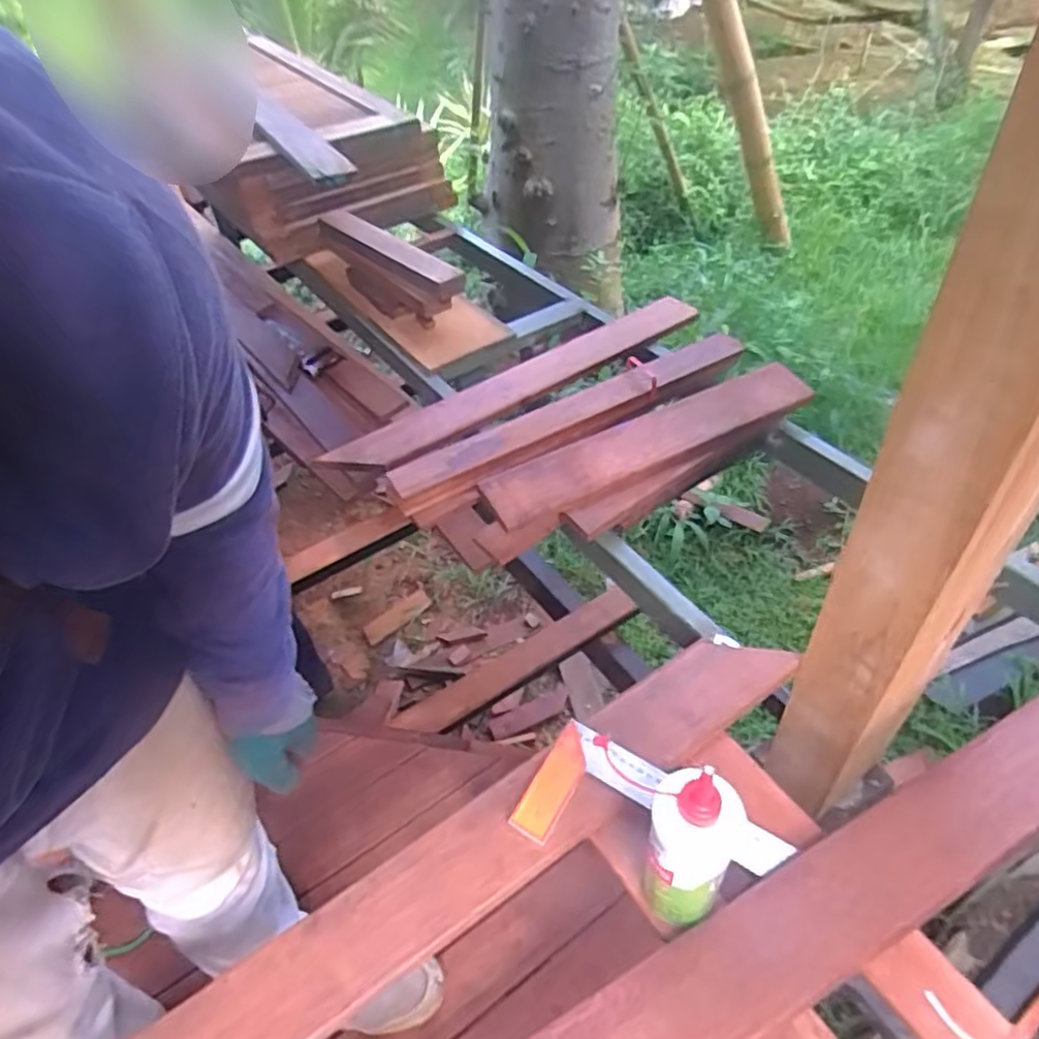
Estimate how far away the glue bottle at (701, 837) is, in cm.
54.1
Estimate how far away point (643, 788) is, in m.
0.632
